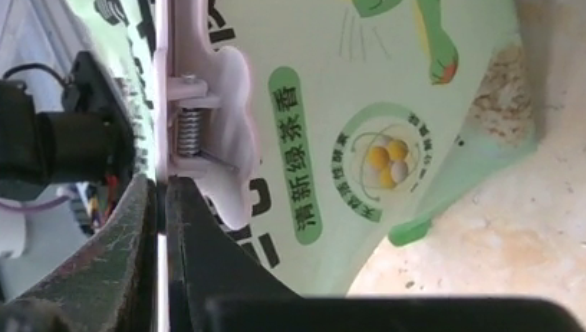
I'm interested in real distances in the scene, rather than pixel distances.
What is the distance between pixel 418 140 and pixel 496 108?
5.9 centimetres

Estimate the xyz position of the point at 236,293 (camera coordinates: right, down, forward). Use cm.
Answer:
(-0.8, 1.6, 8.2)

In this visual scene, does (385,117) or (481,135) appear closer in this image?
(385,117)

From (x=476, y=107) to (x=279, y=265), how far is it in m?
0.107

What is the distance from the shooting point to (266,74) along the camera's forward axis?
0.178 meters

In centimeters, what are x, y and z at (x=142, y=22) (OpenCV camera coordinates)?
(-4.0, -3.8, 16.0)

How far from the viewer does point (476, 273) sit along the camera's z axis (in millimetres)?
302

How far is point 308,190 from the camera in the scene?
192 millimetres

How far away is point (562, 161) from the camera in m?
0.270

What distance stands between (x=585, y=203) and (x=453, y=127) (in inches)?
3.09

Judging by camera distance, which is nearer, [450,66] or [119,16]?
[119,16]

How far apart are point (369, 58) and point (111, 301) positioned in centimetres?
14.1

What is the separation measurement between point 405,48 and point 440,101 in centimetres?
2.2

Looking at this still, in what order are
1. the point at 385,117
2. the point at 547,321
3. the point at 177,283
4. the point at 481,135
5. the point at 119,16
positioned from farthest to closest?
the point at 481,135
the point at 385,117
the point at 119,16
the point at 177,283
the point at 547,321

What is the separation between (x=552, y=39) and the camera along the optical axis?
268 mm

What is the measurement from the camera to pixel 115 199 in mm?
520

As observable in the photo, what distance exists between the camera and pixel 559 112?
10.58 inches

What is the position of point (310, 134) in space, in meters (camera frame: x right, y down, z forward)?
(0.005, -0.010, 0.190)

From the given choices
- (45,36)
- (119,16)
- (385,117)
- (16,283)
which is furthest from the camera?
(16,283)

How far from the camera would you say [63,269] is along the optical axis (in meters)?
0.087

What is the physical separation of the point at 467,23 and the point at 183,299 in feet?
0.590

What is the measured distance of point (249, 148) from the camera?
0.143 metres

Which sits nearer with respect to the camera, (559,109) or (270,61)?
(270,61)
